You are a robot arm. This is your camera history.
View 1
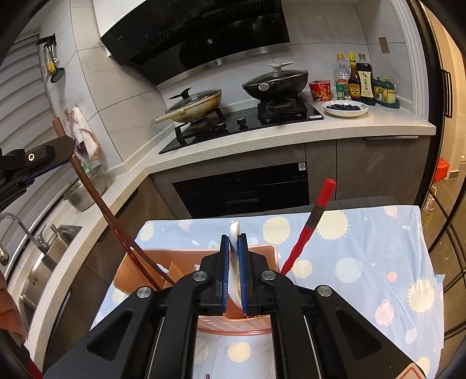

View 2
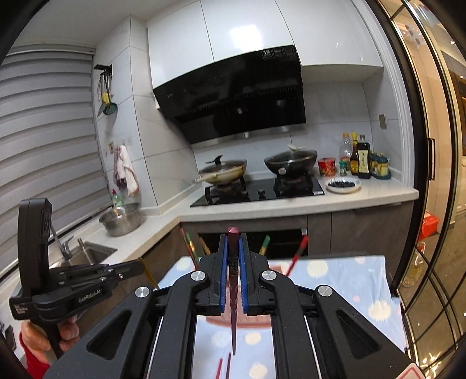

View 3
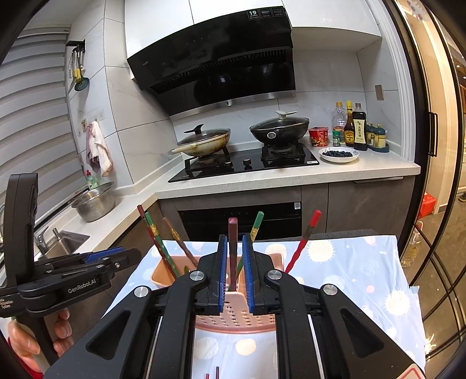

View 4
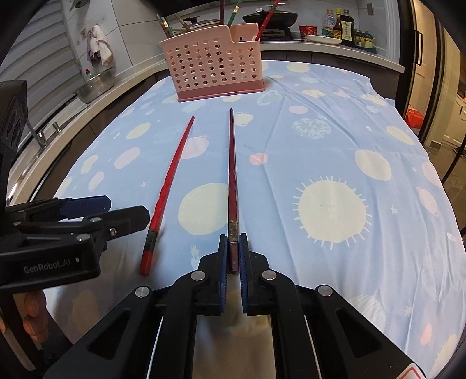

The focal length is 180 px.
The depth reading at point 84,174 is 24 cm.
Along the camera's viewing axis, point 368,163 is 16 cm out.
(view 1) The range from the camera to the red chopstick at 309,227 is 13 cm.
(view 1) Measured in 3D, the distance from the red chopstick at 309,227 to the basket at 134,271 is 21 cm.
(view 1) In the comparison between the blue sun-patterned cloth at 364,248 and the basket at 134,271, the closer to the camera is the basket.
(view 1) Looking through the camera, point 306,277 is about 25 cm away.
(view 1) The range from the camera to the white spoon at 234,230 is 12 cm.
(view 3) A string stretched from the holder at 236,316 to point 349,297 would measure 22 cm.
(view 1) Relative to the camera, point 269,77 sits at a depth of 63 cm.
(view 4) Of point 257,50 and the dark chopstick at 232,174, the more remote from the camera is point 257,50.
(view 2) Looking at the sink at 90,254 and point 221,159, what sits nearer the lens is the sink at 90,254.
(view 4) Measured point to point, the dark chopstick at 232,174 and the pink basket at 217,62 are 24 cm apart.
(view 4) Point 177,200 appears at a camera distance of 17 cm.
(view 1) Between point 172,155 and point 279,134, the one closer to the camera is point 279,134.
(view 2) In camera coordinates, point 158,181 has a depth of 104 cm.
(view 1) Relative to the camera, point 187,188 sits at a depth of 81 cm.
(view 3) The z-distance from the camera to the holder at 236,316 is 22 cm.
